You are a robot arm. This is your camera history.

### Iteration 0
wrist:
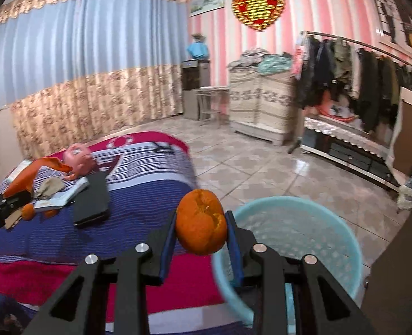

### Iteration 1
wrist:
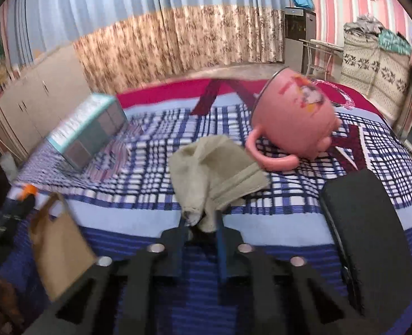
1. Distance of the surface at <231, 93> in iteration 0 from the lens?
approx. 1.95 m
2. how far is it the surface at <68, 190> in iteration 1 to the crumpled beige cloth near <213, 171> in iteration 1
approx. 0.16 m
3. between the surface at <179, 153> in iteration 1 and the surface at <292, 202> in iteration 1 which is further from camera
the surface at <179, 153> in iteration 1
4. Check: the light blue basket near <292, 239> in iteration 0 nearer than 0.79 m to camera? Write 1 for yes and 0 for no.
1
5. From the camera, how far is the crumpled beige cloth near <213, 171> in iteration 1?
approx. 0.13 m
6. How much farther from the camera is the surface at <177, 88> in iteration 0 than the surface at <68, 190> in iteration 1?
2.59 m
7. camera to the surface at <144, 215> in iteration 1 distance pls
approx. 0.12 m
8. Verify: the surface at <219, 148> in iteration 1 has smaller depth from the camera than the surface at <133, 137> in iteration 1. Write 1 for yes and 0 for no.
1
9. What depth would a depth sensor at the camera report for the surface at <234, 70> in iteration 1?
approx. 2.00 m
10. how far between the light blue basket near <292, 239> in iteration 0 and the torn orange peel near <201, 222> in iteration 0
approx. 0.32 m
